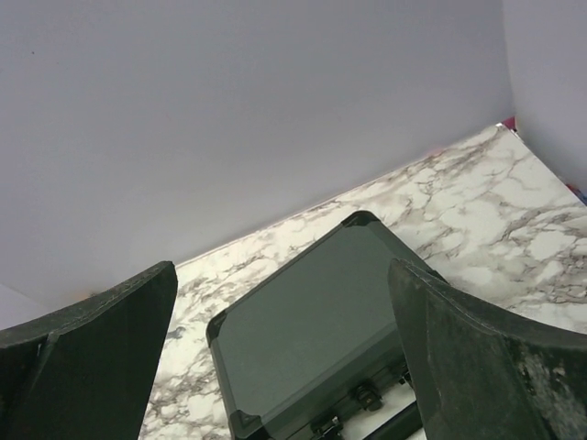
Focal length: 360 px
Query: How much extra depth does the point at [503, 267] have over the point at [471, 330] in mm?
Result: Roughly 421 mm
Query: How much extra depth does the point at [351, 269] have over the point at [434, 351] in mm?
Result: Roughly 398 mm
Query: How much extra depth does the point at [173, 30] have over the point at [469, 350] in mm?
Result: Roughly 448 mm
